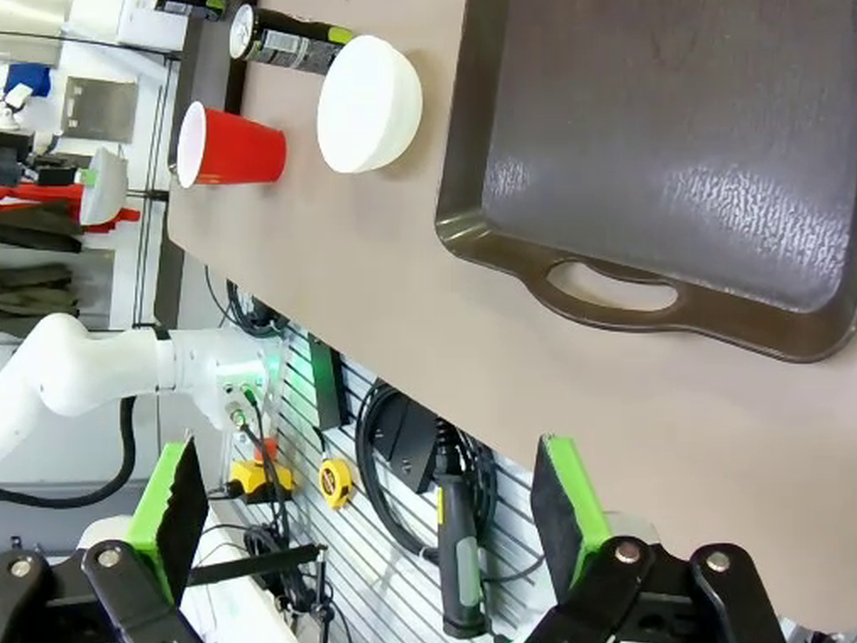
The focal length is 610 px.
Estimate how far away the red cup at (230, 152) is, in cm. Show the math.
Physical size ≈ 7.9 cm
Edges: (230, 114), (230, 183)
Apparent size = 183 − 114 = 69 px
Depth = focal length × physical size / apparent size = 610 × 7.9 / 69 = 69.8 cm
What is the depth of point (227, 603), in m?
1.02
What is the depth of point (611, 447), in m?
0.32
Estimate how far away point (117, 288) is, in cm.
421.7
